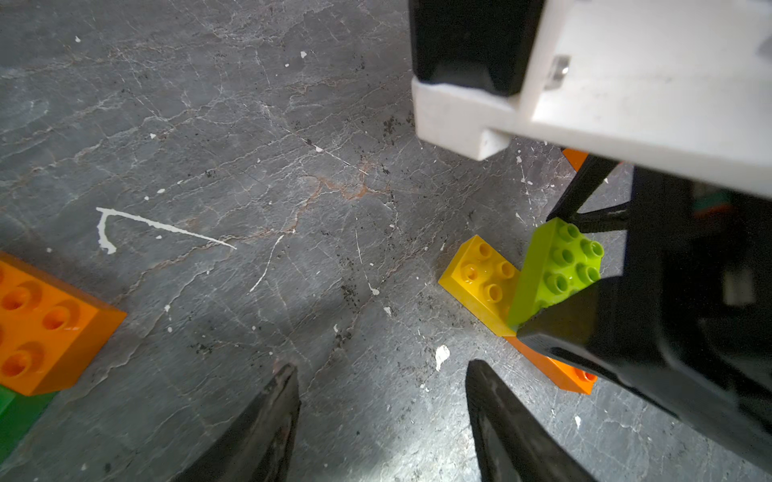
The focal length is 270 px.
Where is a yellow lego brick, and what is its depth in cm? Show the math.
Position in the image: (478, 278)
Endpoints: (469, 310), (511, 264)
Apparent span = sqrt((511 - 469)^2 + (310 - 264)^2) = 62 px
True span: about 3.5 cm
Depth = focal length * true span / apparent span = 270 * 3.5 / 62 = 15.2 cm
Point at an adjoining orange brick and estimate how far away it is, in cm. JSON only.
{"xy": [68, 330], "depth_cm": 10.6}
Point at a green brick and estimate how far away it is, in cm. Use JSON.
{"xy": [561, 266], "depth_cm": 14.4}
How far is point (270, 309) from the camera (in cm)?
14.2
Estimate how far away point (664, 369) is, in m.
0.06
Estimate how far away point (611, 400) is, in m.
0.17
